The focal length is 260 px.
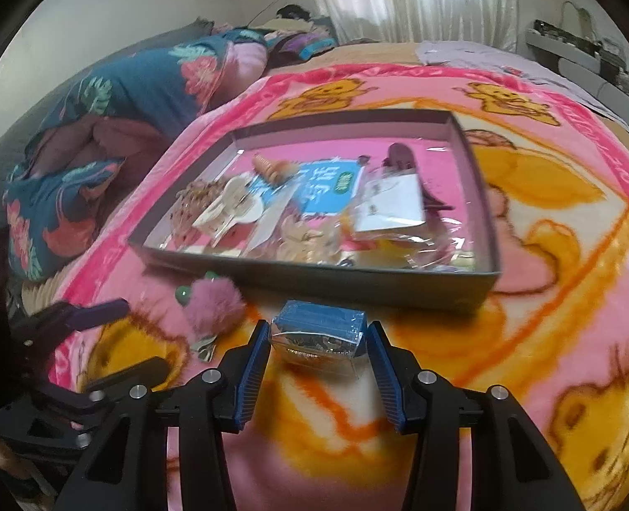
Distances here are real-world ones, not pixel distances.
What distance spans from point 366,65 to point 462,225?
0.58 meters

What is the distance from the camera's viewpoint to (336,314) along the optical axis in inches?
4.57

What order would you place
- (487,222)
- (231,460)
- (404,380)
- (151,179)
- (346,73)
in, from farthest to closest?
(346,73) → (151,179) → (487,222) → (231,460) → (404,380)

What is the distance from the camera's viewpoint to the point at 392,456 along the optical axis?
89 millimetres

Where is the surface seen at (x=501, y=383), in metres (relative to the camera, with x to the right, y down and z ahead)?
(0.099, 0.066, 0.095)

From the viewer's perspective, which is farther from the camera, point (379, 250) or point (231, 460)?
point (379, 250)

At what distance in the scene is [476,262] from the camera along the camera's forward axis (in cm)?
13.6

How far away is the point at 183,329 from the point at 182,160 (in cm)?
39.2

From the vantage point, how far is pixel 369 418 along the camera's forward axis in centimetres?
10.5

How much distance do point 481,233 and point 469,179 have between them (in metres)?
0.06

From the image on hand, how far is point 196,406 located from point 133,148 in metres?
0.64

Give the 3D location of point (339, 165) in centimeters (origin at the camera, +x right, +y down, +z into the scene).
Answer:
(2.5, -9.2, 24.8)

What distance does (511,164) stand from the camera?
0.20m

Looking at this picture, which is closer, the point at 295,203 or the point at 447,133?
the point at 295,203

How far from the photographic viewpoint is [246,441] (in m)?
0.11

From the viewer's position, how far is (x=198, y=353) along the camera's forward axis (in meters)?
0.14

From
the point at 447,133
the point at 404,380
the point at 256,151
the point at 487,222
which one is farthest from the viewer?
the point at 256,151

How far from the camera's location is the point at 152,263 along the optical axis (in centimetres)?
21.5

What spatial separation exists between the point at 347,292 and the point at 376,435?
0.262ft

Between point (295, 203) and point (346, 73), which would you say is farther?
point (346, 73)

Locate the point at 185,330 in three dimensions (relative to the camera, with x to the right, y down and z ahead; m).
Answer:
(-0.096, 0.055, 0.167)

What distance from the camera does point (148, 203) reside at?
36.1 centimetres

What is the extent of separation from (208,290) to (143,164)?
572 millimetres
